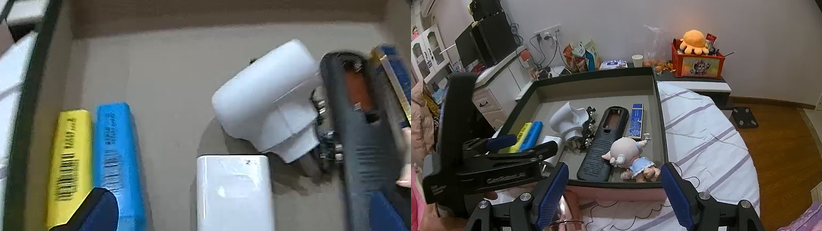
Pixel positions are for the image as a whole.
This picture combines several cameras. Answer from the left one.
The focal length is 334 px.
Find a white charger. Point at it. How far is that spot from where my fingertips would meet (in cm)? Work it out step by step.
Where the fingertips would meet: pixel (239, 185), depth ≈ 13.1 cm
White charger: pixel (235, 201), depth ≈ 15.4 cm
Forward = object depth − fingertip depth = 15.4 − 13.1 = 2.3 cm
Right of the fingertips ≈ -0.2 cm
Down from the fingertips ≈ 1.4 cm
Total distance = √(forward² + right² + down²) = √(2.3² + (-0.2)² + 1.4²) = 2.7 cm
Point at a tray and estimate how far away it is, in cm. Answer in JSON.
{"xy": [43, 88], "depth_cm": 16.6}
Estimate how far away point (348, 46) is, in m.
0.263
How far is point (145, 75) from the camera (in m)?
0.222
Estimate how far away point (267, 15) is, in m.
0.272
